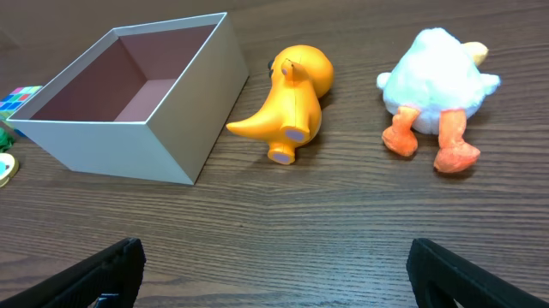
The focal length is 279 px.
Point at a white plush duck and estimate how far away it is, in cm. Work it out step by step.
Location: (438, 85)
Edges: (414, 153), (458, 39)
Apparent size = sqrt((458 - 414)^2 + (153 - 39)^2) = 122 px
True size: about 10.0 cm
Depth = focal length * true size / apparent size = 279 * 10.0 / 122 = 22.9 cm
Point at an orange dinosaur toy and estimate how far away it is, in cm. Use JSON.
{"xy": [291, 98], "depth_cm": 24.7}
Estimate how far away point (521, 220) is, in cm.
19.5
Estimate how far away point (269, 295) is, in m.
0.203
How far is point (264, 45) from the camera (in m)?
0.449
